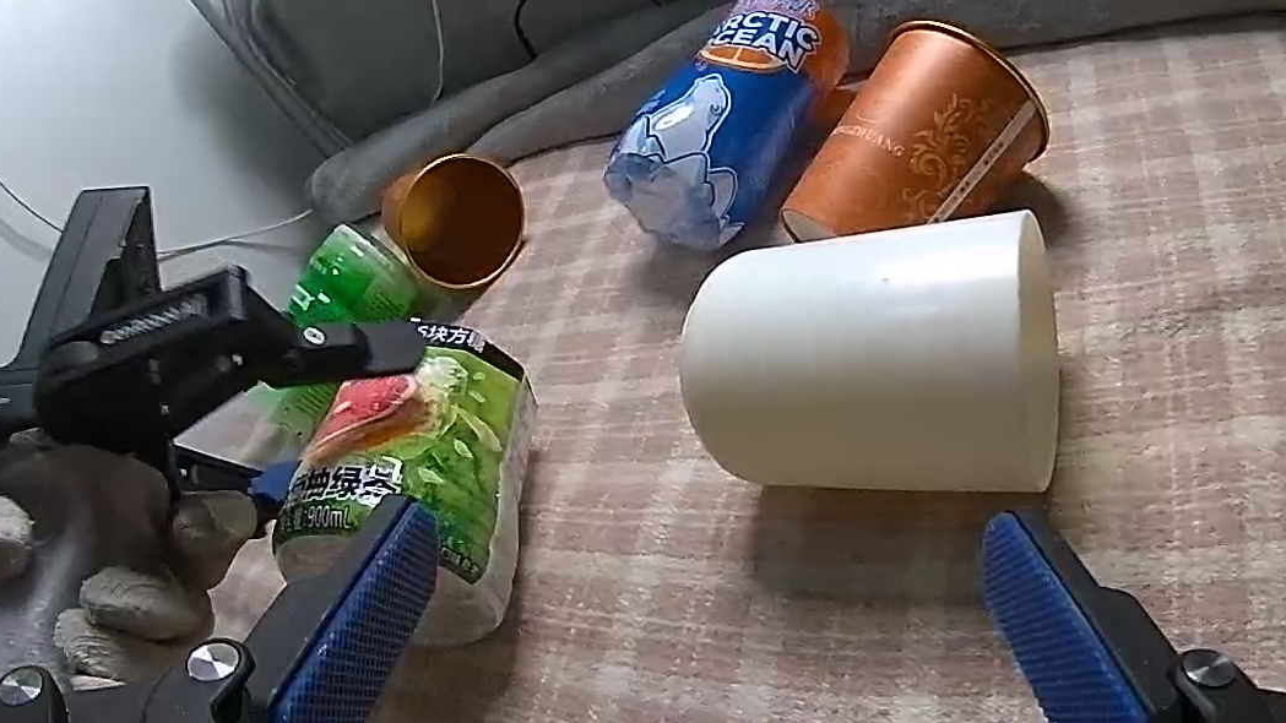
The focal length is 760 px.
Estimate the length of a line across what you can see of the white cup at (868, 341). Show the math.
True size ≈ 6.6 cm
Edges: (868, 234), (868, 488)
Apparent size = 488 − 234 = 254 px
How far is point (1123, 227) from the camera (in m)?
0.238
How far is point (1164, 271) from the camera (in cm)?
21.8
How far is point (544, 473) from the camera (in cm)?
29.4
